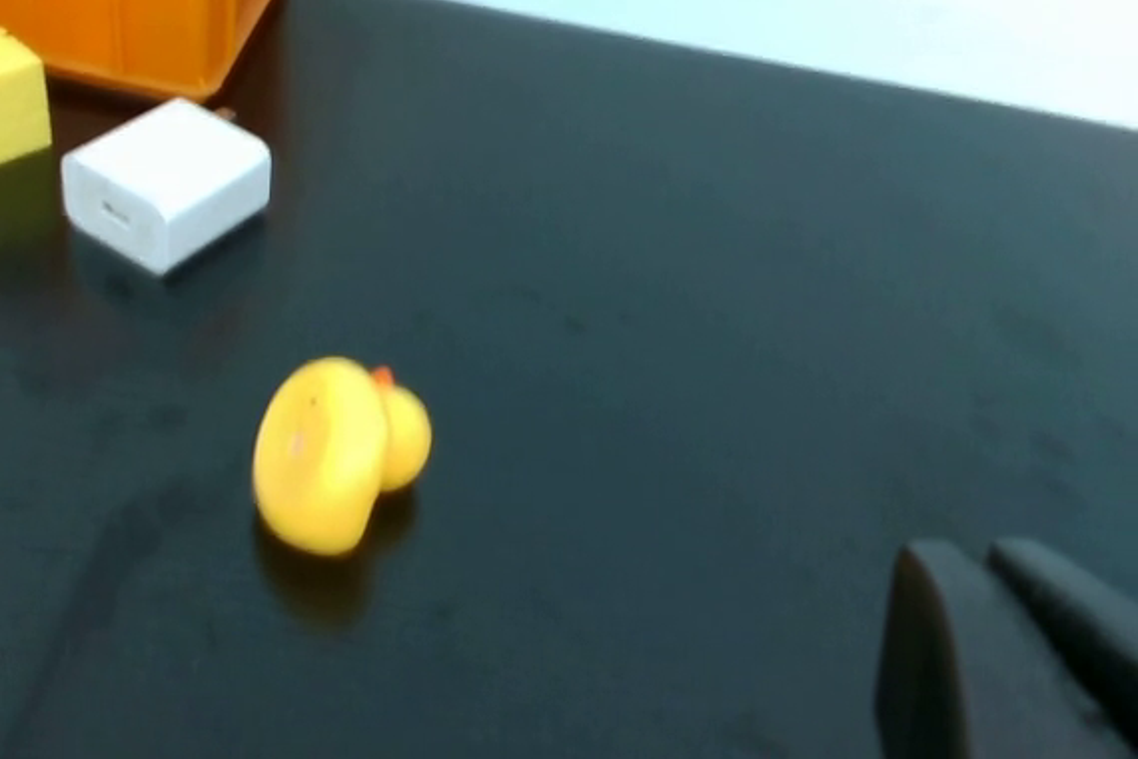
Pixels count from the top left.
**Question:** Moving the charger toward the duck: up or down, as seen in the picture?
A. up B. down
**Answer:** B. down

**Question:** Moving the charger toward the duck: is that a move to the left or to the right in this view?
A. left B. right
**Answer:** B. right

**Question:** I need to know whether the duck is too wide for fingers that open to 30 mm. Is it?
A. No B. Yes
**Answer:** B. Yes

